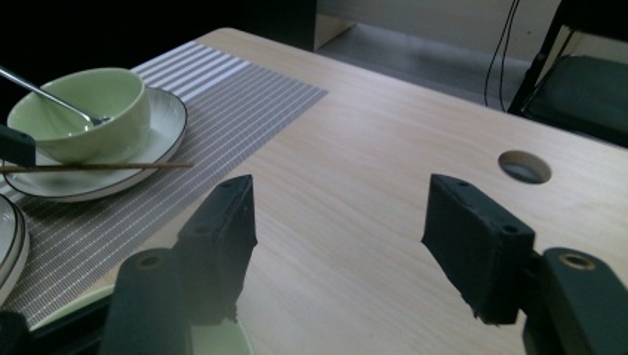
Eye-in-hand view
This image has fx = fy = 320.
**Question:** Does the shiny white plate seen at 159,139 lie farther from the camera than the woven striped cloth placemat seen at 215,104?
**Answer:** no

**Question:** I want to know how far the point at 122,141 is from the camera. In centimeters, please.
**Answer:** approximately 30.8 centimeters

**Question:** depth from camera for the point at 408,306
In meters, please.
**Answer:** approximately 0.237 meters

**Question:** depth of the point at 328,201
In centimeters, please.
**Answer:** approximately 30.8 centimeters

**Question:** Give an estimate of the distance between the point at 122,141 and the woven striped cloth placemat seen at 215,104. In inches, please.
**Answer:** approximately 5.8 inches

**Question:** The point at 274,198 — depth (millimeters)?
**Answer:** approximately 313 millimeters

